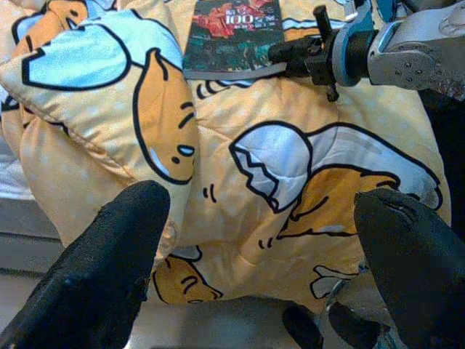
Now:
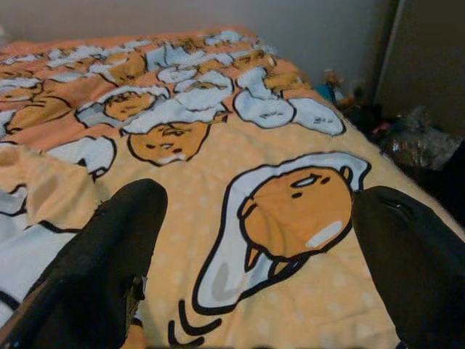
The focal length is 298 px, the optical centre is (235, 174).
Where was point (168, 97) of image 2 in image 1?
out of view
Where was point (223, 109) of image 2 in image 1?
out of view
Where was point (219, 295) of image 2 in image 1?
[236, 78]
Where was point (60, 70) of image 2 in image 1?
out of view
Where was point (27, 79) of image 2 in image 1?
out of view
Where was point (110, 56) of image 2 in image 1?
out of view
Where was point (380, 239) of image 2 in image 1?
on the gripper
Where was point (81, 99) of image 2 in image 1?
out of view
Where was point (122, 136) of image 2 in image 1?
out of view
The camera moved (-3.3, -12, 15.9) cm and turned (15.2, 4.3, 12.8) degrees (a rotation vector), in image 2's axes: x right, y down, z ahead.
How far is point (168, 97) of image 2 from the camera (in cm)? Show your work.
Match in image 1: out of view, so can't triangulate
Depth ≈ 62.5 cm
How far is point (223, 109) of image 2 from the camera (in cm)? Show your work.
Match in image 1: out of view, so can't triangulate
Depth ≈ 53.8 cm
